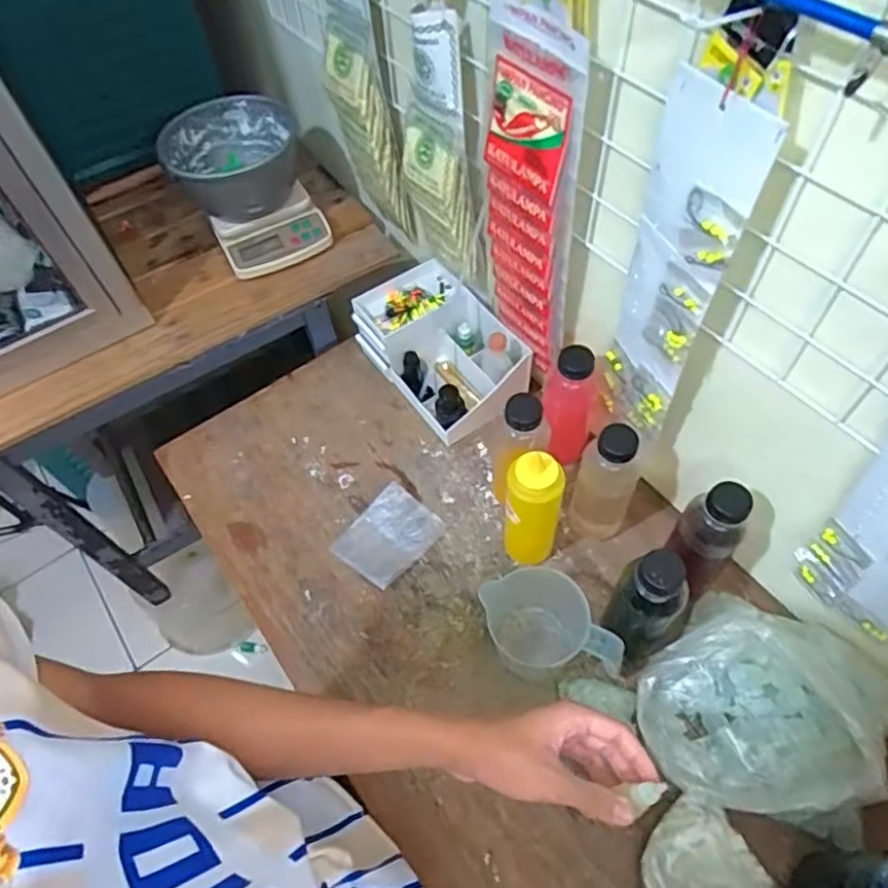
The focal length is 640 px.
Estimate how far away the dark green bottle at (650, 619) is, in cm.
64.3
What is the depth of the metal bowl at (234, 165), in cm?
94.1
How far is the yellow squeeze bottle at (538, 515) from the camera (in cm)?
71.8
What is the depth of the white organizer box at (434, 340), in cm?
89.1
